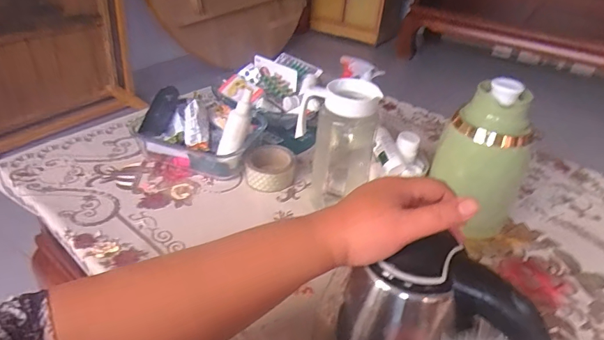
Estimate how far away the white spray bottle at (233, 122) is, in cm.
68.0
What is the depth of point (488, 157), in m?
0.562
